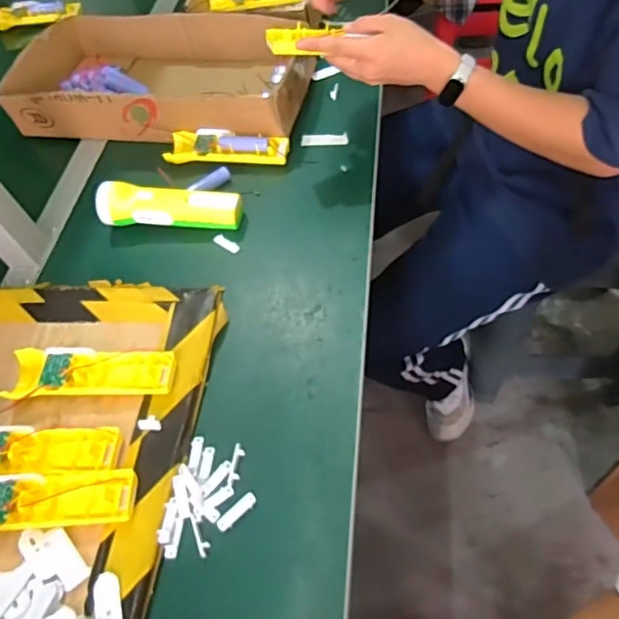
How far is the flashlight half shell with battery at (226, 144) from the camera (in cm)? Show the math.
Opposite edges: (163, 153), (288, 155)
Physical size: about 16.7 cm
Apparent size = sqrt((288 - 163)^2 + (155 - 153)^2) = 125 px
Focal length: about 540 px
Depth = focal length * physical size / apparent size = 540 * 16.7 / 125 = 72.1 cm
